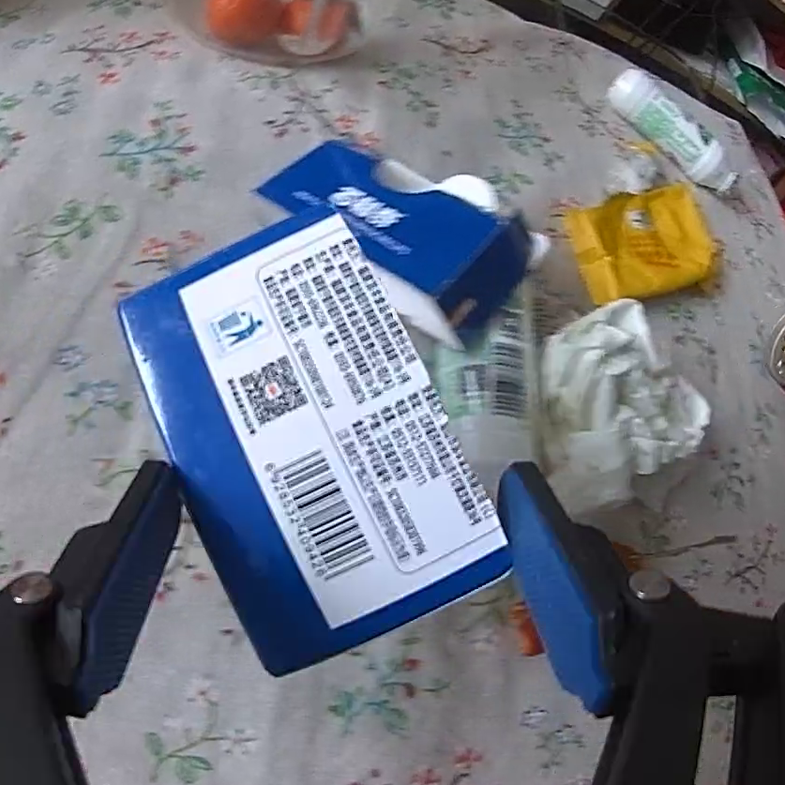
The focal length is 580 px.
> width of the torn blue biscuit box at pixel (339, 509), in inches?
2.1
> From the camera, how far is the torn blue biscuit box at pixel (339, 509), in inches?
4.0
